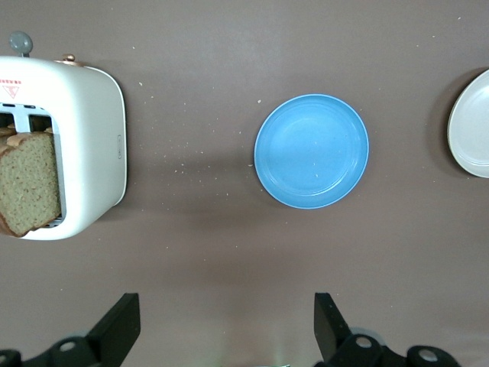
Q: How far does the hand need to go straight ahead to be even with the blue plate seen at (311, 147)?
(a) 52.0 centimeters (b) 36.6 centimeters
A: b
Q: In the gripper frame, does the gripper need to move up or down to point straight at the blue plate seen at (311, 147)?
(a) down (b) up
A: b
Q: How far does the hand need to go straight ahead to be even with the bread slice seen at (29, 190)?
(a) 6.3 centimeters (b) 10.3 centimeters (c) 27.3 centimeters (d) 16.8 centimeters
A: d
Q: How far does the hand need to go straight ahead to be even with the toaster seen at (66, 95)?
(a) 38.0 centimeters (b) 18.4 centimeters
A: b
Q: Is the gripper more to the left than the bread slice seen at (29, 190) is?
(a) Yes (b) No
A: b
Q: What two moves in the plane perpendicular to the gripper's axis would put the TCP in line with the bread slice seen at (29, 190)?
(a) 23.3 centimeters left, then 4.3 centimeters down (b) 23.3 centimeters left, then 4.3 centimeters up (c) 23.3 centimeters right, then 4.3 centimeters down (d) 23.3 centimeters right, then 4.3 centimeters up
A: b
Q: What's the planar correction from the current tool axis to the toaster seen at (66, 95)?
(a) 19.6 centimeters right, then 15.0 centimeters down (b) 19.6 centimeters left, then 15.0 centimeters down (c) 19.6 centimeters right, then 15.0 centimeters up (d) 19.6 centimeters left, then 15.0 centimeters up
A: d
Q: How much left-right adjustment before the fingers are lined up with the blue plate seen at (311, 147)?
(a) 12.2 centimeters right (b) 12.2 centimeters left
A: a
